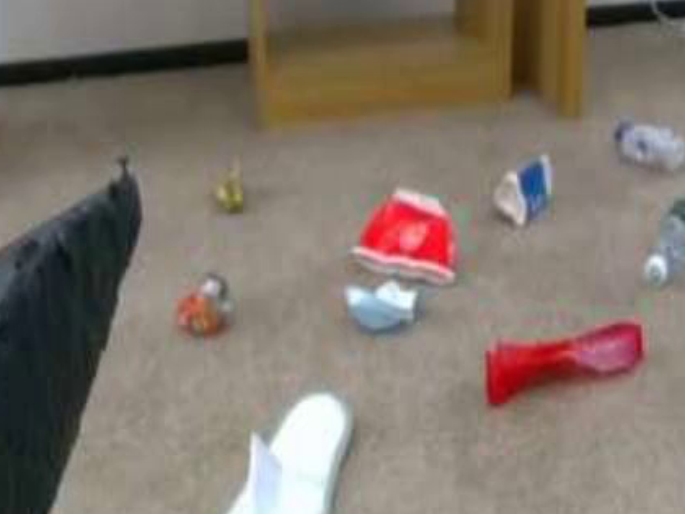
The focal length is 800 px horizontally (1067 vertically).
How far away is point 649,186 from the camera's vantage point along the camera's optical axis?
1.377 m

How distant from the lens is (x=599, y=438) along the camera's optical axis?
2.869 feet

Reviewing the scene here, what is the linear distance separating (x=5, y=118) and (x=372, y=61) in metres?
0.858

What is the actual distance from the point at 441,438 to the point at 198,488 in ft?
0.887

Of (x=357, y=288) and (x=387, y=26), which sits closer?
(x=357, y=288)

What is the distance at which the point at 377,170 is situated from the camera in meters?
1.506

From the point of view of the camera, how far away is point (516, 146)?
61.44 inches

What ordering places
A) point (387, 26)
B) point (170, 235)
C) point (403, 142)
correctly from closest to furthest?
point (170, 235) < point (403, 142) < point (387, 26)

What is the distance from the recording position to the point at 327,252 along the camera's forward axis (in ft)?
4.122

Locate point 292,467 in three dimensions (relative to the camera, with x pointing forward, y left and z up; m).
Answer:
(0.825, 0.050, -0.163)

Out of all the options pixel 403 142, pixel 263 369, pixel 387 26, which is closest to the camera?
pixel 263 369

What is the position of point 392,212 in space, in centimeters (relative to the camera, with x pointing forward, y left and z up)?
(121.1, -7.9, 5.2)

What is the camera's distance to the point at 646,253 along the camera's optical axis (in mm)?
1189

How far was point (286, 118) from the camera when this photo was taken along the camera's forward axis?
5.640 feet

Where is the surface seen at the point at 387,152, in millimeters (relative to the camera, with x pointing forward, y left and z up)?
(1578, -94, 160)

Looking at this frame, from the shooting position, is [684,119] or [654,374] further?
[684,119]

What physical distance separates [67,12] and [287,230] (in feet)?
3.377

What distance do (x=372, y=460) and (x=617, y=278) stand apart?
1.593 feet

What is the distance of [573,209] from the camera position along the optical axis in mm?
1323

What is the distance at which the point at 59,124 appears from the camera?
179.9 cm

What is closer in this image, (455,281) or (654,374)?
(654,374)

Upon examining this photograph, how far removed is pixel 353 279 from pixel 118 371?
34.7 centimetres

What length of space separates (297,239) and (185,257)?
180 mm
